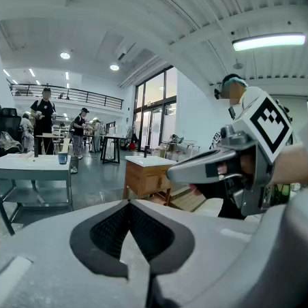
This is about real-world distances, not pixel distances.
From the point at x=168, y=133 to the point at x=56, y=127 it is 6.16 metres.
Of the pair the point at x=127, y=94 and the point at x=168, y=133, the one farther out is the point at x=127, y=94.
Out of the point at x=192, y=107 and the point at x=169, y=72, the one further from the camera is the point at x=169, y=72.
